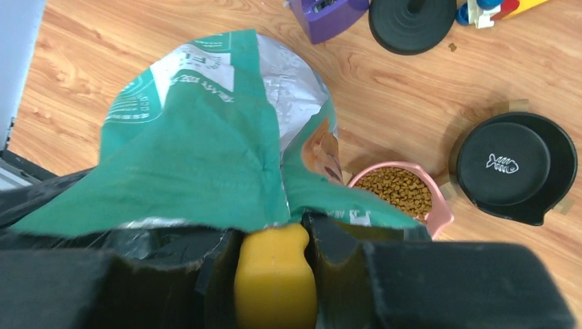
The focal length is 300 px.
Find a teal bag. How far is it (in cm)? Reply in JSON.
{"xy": [219, 152], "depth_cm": 10.9}
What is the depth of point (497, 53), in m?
0.383
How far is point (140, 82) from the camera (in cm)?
17.7
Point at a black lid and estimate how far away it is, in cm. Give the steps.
Position in the image: (411, 23)
Edges: (370, 27), (450, 27)
Span in pixels = 450 - 370 = 80 px
Real span ≈ 10.1 cm
Depth = focal length · real span / span in pixels = 300 · 10.1 / 80 = 37.9 cm
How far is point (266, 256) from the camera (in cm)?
8.3
